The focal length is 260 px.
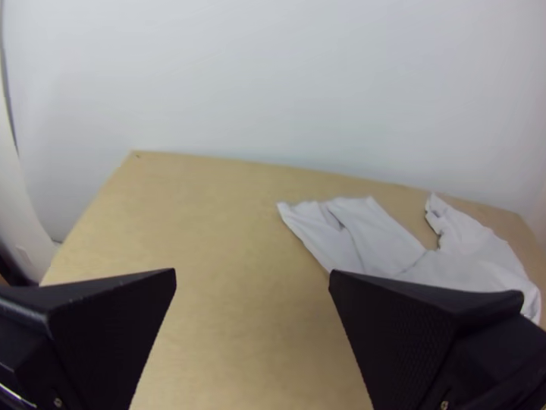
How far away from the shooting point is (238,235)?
35.5cm

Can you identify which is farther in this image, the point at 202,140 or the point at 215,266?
the point at 202,140

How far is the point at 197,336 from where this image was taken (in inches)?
9.09

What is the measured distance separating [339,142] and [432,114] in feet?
0.77

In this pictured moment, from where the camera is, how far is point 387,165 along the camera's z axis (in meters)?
0.56

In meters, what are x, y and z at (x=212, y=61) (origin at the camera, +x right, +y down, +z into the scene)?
(-0.102, -0.254, 0.403)

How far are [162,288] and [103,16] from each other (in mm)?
512

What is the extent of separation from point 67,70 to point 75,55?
0.123 feet

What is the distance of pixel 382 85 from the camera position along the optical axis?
445 mm

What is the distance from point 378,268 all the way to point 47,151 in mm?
757

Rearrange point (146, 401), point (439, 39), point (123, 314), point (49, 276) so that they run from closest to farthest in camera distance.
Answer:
point (123, 314)
point (146, 401)
point (49, 276)
point (439, 39)

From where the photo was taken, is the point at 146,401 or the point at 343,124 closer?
the point at 146,401

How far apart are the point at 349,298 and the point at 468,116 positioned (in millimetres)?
640

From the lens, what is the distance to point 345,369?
0.22 metres

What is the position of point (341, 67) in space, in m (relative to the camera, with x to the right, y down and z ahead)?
(0.130, -0.252, 0.423)

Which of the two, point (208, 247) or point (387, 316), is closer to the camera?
point (387, 316)

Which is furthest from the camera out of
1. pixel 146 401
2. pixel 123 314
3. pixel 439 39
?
pixel 439 39

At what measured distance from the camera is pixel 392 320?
65mm

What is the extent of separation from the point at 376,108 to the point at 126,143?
525mm

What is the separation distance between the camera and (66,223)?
61.6 cm

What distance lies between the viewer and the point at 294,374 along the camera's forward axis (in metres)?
0.22

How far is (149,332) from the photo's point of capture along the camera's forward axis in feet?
0.25

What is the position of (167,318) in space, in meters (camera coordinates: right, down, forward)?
(-0.108, 0.119, 0.240)
